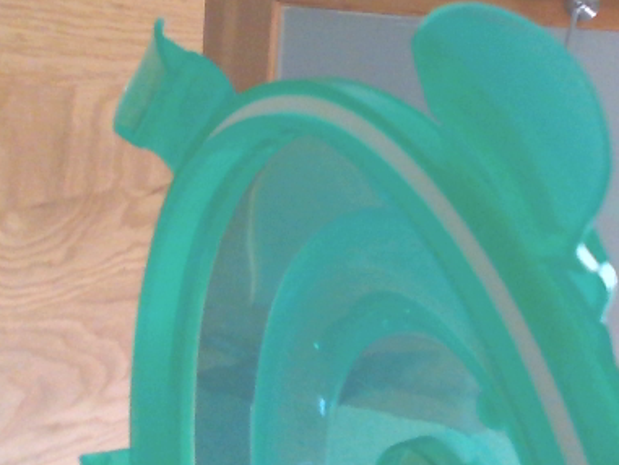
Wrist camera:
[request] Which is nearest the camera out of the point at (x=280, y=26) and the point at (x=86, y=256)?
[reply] The point at (x=86, y=256).
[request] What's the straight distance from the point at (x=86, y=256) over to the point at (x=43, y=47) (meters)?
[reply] 0.111 metres.
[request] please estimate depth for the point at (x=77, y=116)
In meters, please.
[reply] 0.476 metres.
